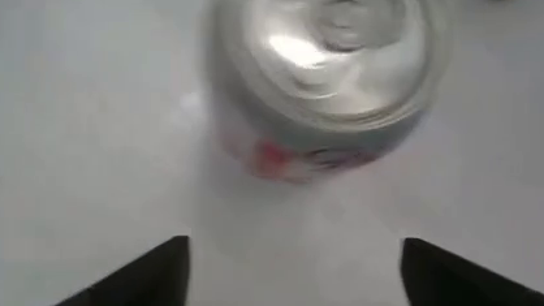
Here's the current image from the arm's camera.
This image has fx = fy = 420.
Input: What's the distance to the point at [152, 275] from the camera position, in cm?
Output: about 7.8 cm
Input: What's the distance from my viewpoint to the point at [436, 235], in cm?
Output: about 22.4 cm
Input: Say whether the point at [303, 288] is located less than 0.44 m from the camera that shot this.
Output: yes
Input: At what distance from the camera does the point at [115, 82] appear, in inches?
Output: about 8.5 in
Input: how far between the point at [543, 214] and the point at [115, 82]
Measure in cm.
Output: about 24.3 cm
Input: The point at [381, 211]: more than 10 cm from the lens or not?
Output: yes
